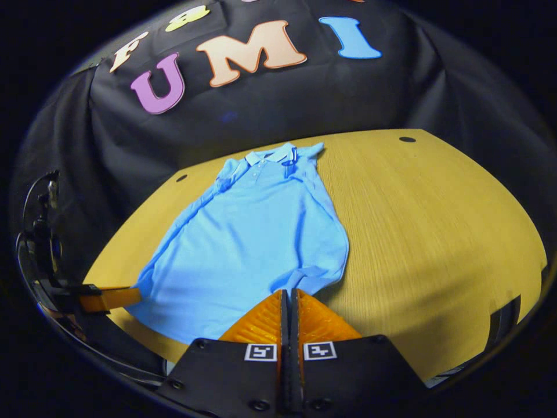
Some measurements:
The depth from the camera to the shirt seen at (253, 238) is 291 mm.
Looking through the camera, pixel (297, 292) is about 129 mm away.
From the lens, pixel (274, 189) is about 396 mm away.
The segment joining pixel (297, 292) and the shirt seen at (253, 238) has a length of 172 mm.
